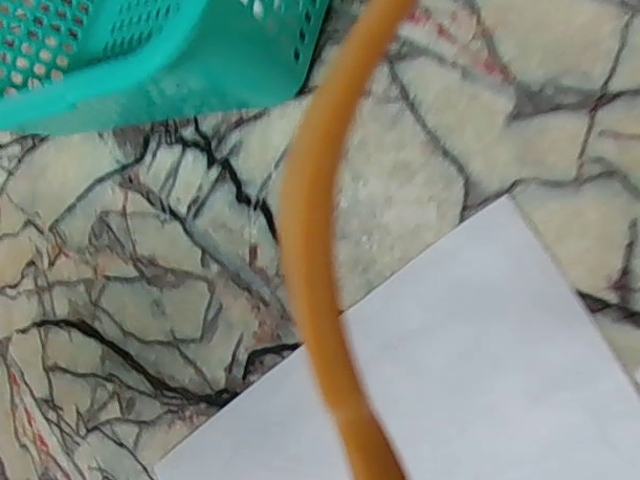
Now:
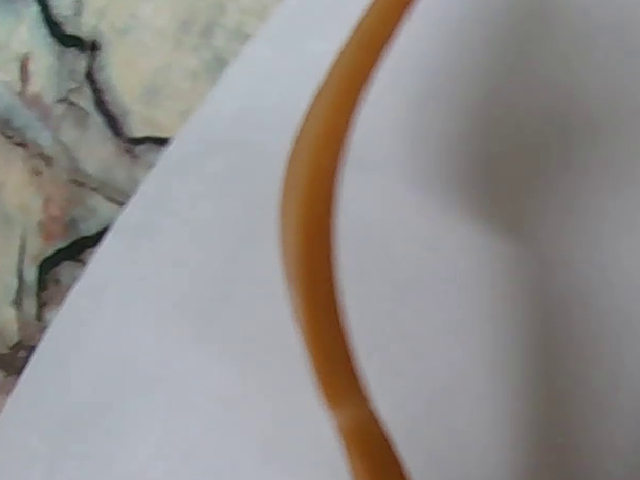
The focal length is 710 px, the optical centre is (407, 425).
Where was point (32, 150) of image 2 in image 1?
[255, 295]
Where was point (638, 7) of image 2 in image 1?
[525, 294]
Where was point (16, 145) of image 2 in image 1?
[242, 289]
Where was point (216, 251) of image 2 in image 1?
[359, 361]
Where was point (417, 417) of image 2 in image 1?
[433, 428]
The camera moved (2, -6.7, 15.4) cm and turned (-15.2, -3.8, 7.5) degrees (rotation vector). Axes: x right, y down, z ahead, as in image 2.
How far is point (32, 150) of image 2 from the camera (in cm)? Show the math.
Match in image 1: (255, 295)
Lens distortion: too large to triangulate
Depth ~ 12.3 cm
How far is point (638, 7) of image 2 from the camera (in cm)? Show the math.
Match in image 1: (525, 294)
Lens distortion: too large to triangulate
Depth ~ 6.5 cm
